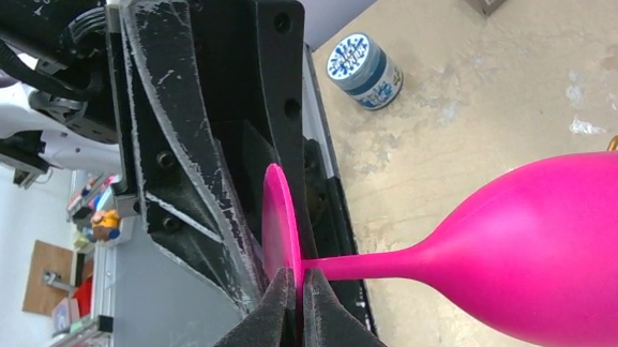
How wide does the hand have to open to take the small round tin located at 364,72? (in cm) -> Around 6.0 cm, I'd say.
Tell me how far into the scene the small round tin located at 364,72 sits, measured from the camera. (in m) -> 0.515 m from the camera.
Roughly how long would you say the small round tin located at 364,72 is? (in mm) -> It comes to about 91 mm.
